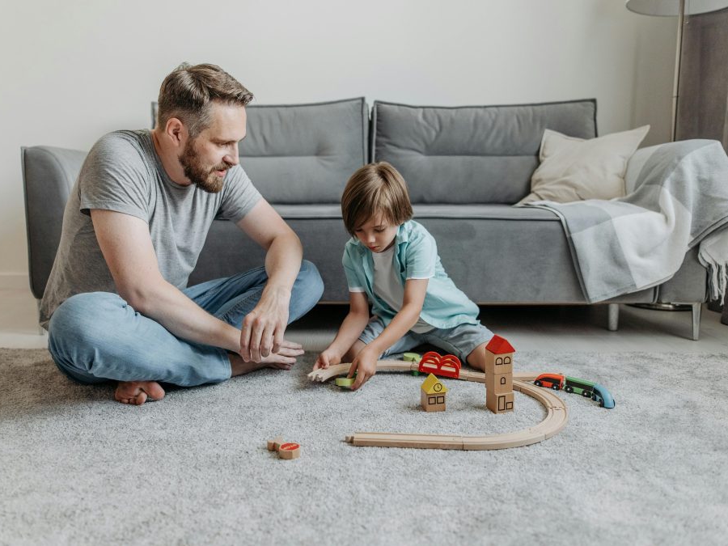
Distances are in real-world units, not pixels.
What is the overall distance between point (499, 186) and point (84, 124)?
1.92 metres

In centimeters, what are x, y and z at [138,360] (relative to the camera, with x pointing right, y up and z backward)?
(-45, -17, -125)

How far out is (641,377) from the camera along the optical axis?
151cm

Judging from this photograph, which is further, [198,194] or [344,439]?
[198,194]

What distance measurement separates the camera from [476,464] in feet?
3.38

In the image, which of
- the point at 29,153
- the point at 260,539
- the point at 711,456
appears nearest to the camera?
the point at 260,539

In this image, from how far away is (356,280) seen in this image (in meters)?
1.67

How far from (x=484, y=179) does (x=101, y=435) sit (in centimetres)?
184

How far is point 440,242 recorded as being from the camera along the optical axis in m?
1.94

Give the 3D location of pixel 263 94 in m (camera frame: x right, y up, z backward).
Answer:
(-0.47, 0.83, -2.89)

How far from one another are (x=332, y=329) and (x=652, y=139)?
180 centimetres

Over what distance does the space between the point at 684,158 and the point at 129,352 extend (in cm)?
166

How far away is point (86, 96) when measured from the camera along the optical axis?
9.48 feet

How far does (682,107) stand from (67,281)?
96.1 inches

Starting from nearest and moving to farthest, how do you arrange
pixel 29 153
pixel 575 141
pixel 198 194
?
pixel 198 194
pixel 29 153
pixel 575 141

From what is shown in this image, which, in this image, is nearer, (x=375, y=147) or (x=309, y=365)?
(x=309, y=365)

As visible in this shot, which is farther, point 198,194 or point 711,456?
point 198,194

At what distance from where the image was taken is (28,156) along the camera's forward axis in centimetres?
196

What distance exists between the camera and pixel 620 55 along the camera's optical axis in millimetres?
2824

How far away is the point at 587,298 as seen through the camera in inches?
75.7

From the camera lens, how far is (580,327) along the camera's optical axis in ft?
7.03

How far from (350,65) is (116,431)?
215 centimetres

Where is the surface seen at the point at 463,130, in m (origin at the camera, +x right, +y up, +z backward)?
(0.41, 0.59, -2.62)
